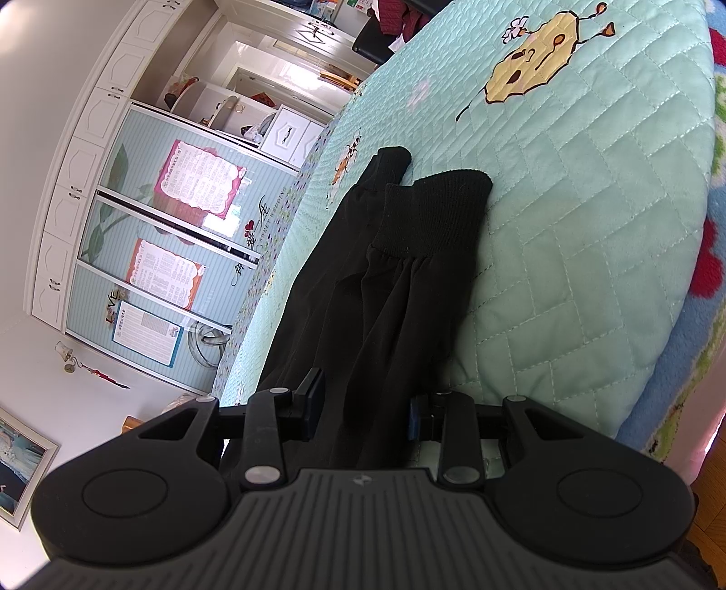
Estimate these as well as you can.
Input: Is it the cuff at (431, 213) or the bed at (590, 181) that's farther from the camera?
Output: the cuff
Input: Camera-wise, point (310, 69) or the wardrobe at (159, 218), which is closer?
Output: the wardrobe at (159, 218)
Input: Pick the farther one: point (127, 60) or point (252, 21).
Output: point (252, 21)
